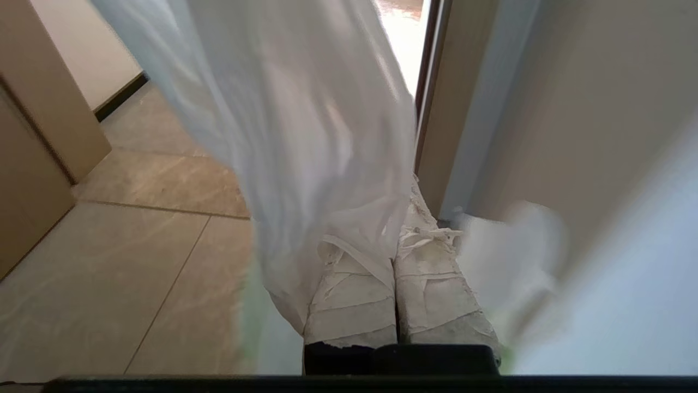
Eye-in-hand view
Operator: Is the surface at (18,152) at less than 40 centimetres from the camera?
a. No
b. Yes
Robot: a.
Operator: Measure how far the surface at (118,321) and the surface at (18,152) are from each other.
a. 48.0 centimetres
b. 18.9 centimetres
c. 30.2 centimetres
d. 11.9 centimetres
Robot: a.
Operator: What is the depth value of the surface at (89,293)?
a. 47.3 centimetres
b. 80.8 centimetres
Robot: b.
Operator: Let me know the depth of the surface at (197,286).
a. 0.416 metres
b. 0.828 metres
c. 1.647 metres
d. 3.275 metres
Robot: b.
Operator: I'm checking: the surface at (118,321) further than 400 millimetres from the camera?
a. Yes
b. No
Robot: a.
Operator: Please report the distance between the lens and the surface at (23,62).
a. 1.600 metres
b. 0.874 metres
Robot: b.
